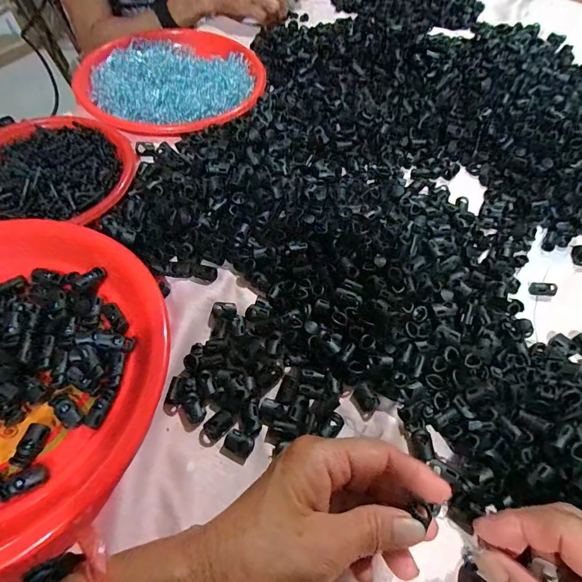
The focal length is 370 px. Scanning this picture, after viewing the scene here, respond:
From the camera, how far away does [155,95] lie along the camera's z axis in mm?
426

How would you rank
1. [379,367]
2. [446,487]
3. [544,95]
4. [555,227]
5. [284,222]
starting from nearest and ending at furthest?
[446,487], [379,367], [284,222], [555,227], [544,95]

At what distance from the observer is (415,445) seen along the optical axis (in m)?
0.265

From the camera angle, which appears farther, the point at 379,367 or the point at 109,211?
the point at 109,211

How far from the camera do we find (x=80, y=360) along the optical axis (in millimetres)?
278

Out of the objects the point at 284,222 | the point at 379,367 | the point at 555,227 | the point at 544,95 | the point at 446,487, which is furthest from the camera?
the point at 544,95

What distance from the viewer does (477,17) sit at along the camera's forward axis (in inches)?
24.33

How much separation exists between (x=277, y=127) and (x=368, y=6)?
1.292ft

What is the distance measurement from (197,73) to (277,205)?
0.780ft

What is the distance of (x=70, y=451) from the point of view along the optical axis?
0.838ft

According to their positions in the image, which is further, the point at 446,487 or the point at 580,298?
the point at 580,298

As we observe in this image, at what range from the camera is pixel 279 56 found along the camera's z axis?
49.5 cm

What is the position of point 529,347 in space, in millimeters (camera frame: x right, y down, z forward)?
(198, 47, 306)

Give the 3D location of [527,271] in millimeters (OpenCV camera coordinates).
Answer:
(226, -19, 355)

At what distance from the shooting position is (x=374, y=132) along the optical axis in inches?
16.19

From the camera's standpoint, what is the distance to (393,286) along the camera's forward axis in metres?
0.304

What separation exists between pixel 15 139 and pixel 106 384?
281 millimetres

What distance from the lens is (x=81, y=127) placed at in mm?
395

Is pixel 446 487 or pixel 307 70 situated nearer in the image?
pixel 446 487

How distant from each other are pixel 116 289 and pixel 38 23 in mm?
676

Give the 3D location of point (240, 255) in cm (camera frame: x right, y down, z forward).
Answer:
(-4.5, -3.2, 33.2)

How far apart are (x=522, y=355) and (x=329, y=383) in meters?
0.158

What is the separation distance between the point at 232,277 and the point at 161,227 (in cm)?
7.8
